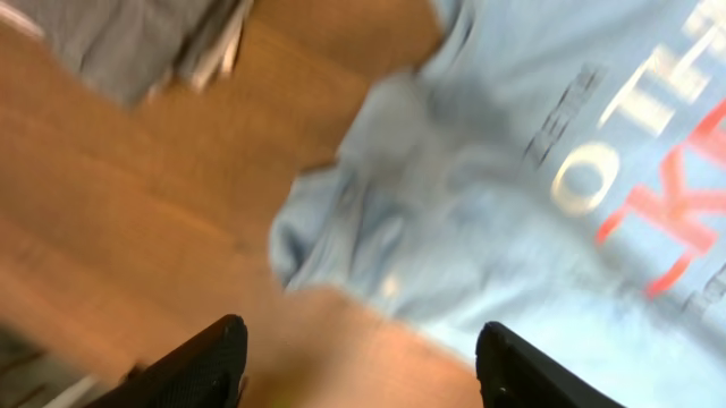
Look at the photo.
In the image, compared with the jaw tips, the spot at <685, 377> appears lower.
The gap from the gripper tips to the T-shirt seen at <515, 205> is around 181 millimeters.
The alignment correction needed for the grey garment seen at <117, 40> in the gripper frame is 126 millimeters left and 66 millimeters up.
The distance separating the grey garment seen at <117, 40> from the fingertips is 195 millimeters.
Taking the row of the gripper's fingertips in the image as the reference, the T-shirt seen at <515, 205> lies above it.
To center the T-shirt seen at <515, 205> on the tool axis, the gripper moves 99 millimeters right and 34 millimeters down.
